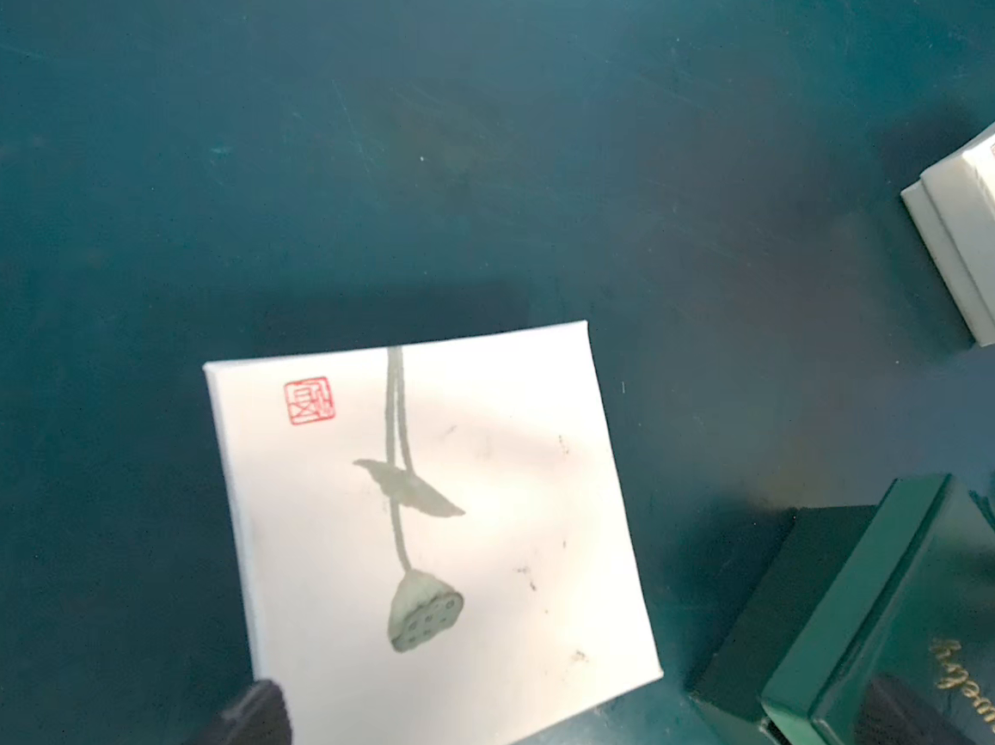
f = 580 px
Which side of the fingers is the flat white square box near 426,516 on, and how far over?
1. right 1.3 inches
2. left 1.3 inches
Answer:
2. left 1.3 inches
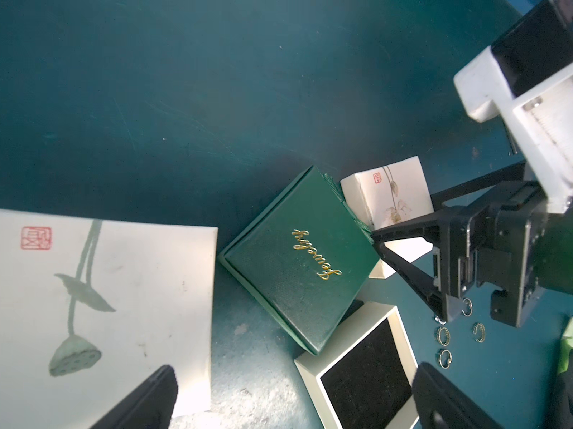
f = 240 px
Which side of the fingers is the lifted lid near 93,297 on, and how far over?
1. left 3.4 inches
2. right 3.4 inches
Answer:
1. left 3.4 inches
